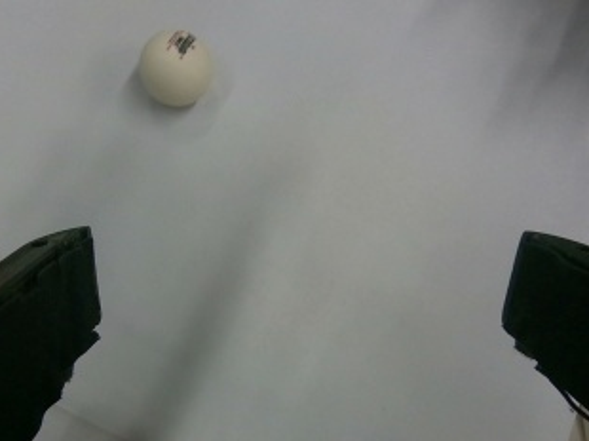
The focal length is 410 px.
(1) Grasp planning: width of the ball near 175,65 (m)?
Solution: The ball near 175,65: about 0.041m.
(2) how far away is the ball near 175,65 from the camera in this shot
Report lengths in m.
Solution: It's 0.212m away.
